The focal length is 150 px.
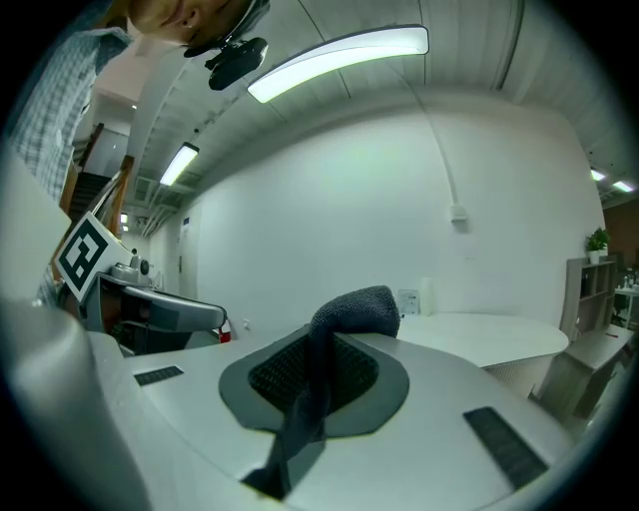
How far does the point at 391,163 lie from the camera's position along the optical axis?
33.78 inches

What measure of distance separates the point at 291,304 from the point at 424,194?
1.218m

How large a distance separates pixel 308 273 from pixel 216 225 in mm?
1493

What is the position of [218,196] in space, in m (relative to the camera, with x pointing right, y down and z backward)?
(-1.383, -0.768, -1.754)

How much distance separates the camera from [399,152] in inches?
32.74

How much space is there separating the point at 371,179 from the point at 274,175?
0.900 m

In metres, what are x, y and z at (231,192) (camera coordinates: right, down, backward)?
(-1.078, -0.736, -1.608)

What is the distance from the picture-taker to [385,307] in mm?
93

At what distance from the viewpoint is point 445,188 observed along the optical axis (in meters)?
0.711

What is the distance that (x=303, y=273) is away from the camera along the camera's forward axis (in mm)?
1113

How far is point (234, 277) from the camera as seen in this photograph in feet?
4.864

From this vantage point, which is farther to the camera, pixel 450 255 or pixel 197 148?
pixel 197 148

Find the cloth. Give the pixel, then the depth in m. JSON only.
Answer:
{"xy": [349, 311], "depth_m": 0.091}

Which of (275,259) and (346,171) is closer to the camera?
(346,171)

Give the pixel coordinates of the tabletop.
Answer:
[480,335]

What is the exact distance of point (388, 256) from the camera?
0.862 m

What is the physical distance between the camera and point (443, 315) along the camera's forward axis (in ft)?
2.132

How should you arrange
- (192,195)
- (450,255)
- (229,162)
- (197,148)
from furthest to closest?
1. (192,195)
2. (229,162)
3. (197,148)
4. (450,255)

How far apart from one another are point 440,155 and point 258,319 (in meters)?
1.956
